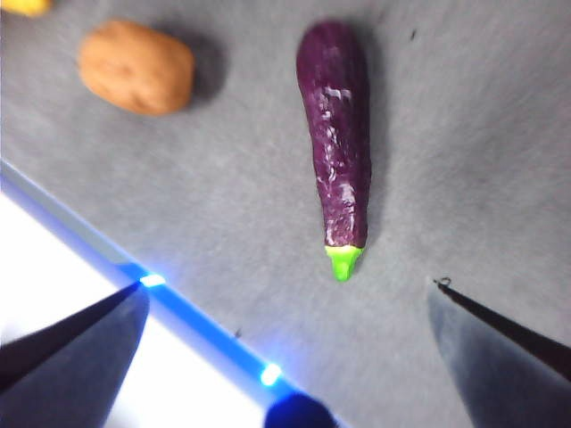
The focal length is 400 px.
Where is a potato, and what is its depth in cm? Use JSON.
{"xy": [137, 67], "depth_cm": 26.8}
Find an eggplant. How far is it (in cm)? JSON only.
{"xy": [332, 62], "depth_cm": 24.4}
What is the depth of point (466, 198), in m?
0.260
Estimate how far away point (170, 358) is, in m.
0.338
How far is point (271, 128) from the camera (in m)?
0.299
